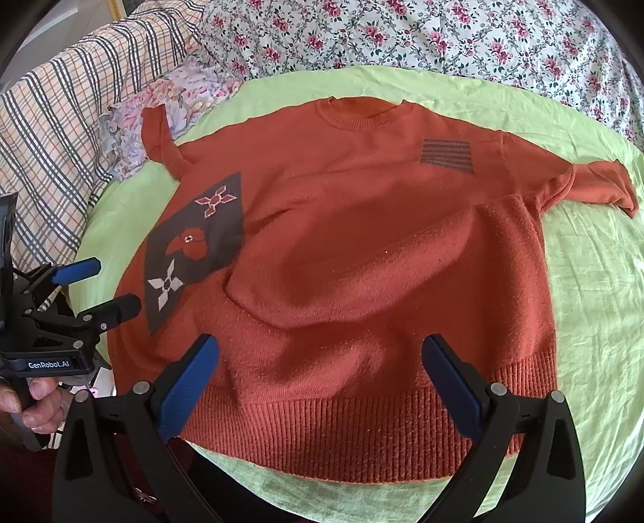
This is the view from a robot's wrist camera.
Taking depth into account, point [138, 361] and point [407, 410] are 9 inches apart.
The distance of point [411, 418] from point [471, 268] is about 4 inches.
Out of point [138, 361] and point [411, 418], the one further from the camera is point [138, 361].
